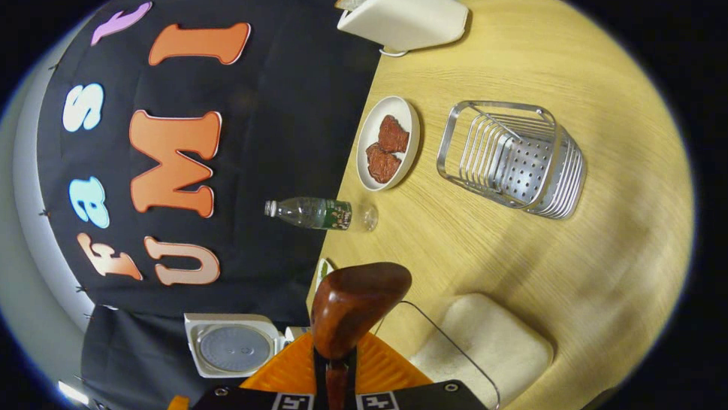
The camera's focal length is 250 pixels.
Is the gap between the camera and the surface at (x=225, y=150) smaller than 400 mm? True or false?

False.

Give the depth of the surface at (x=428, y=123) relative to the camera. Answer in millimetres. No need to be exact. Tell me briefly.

Roughly 369 mm from the viewpoint.

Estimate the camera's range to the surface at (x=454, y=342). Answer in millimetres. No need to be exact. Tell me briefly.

Depth: 221 mm.

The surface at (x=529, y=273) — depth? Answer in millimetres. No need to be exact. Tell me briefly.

About 188 mm from the camera.

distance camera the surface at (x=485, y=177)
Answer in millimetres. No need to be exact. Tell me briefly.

Its depth is about 251 mm.

